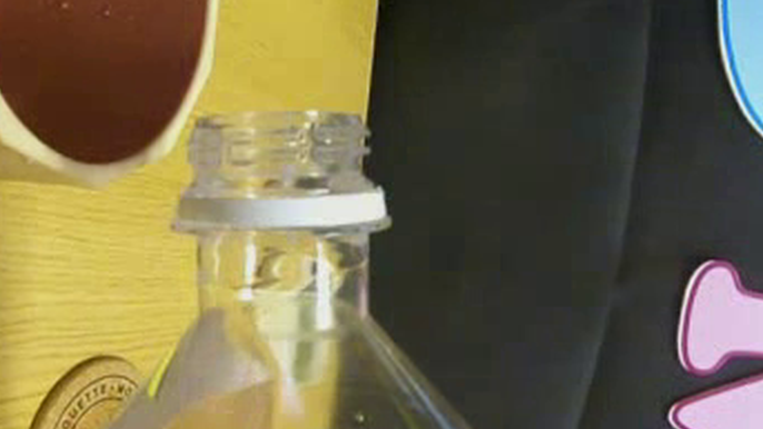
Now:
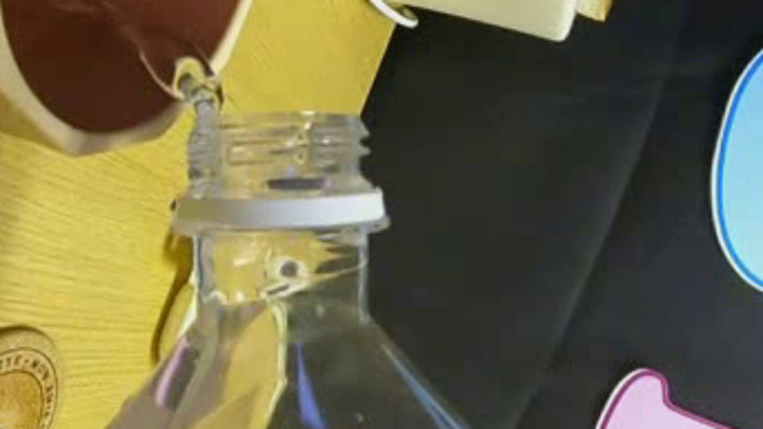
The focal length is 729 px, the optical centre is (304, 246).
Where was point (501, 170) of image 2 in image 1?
[520, 101]
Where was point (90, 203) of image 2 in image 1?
[132, 228]
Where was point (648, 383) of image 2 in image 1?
[718, 274]
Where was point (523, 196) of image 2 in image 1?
[549, 122]
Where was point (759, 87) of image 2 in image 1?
out of view
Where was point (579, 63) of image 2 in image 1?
out of view
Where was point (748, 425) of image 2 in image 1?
out of view
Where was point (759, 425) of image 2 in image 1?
out of view
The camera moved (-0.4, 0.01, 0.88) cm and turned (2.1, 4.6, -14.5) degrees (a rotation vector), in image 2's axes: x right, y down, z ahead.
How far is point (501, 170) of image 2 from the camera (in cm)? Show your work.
Same point in image 1: (520, 101)
Lens distortion: too large to triangulate
Depth ≈ 63.5 cm
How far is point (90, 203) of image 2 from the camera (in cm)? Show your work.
Same point in image 1: (132, 228)
Lens distortion: too large to triangulate
Depth ≈ 28.8 cm
